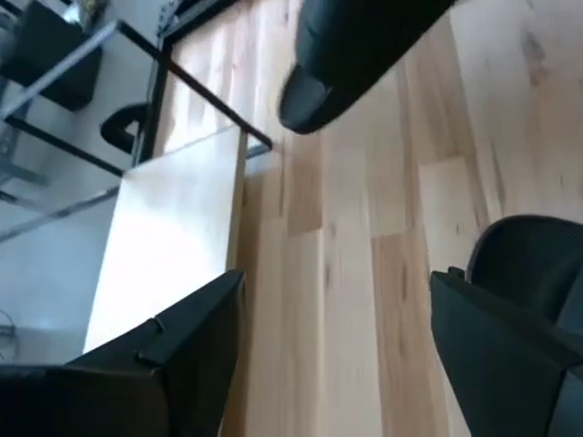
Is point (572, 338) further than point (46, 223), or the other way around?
point (46, 223)

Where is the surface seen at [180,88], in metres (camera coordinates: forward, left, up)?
(0.593, 0.165, 0.194)

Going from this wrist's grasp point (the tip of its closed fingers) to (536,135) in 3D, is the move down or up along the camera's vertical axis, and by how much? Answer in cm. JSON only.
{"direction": "up", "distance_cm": 7.8}

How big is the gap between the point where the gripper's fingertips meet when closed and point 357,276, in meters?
0.210

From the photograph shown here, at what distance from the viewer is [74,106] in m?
3.377

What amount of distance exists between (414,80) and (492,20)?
0.248 ft

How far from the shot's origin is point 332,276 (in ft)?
1.075

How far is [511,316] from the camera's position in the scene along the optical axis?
2.94 inches

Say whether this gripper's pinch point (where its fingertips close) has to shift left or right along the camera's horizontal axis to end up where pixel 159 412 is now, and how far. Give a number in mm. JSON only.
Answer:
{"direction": "left", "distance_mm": 34}

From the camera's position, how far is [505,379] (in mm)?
69

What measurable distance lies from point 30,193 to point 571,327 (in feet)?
12.971

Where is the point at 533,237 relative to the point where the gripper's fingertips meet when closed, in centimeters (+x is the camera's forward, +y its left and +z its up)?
(10.9, -12.4, 0.9)

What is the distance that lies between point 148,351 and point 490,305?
67 mm

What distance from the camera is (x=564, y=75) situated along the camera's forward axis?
10.48 inches

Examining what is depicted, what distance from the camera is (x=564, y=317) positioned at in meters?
0.179

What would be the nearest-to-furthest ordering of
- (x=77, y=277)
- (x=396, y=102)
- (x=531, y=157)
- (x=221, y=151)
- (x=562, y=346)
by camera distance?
(x=562, y=346)
(x=531, y=157)
(x=396, y=102)
(x=221, y=151)
(x=77, y=277)

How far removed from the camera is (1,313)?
289.7cm

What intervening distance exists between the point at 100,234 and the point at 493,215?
257.0cm

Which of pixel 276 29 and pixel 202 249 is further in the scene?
pixel 276 29

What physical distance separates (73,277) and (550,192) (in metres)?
2.729

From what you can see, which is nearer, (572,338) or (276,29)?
(572,338)

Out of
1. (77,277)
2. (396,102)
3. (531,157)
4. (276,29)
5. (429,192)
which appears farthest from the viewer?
(77,277)

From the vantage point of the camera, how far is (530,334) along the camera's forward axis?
0.067 metres

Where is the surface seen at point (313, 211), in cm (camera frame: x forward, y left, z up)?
(36.2, -2.1, 0.6)

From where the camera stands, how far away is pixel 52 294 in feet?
8.410

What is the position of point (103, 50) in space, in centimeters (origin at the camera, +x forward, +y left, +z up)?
(348.9, 163.2, 146.8)

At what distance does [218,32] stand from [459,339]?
59.8cm
